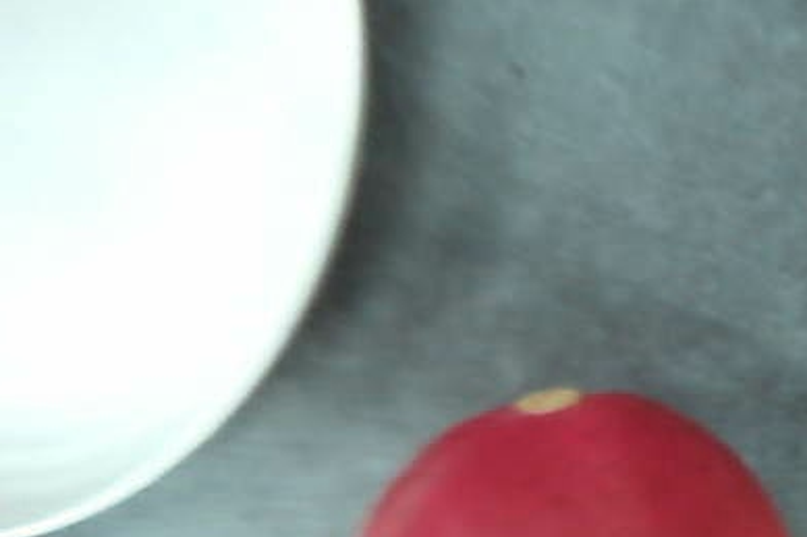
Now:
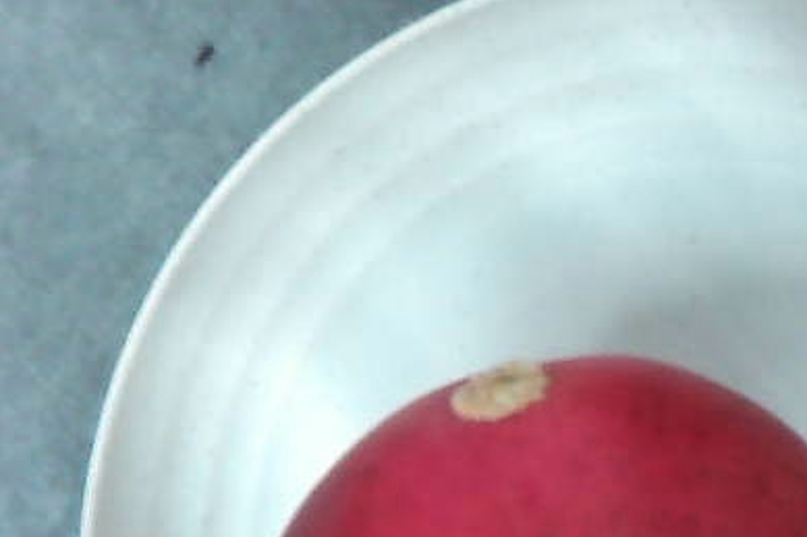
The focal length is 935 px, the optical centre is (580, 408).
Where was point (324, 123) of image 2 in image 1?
out of view
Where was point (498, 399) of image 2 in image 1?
moved
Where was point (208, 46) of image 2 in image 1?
out of view
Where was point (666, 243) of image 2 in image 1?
out of view
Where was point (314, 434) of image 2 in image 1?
out of view
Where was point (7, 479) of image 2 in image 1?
out of view
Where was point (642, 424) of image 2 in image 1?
moved
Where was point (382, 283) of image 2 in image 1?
out of view
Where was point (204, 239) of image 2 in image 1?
out of view
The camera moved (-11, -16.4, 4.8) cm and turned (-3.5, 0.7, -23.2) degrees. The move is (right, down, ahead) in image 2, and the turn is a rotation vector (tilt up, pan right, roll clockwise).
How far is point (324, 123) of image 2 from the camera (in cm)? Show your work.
Match in image 1: out of view, so can't triangulate
Estimated depth: about 15.9 cm
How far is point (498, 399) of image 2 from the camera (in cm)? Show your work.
Match in image 1: it moved, so can't triangulate
Estimated depth: about 9.8 cm
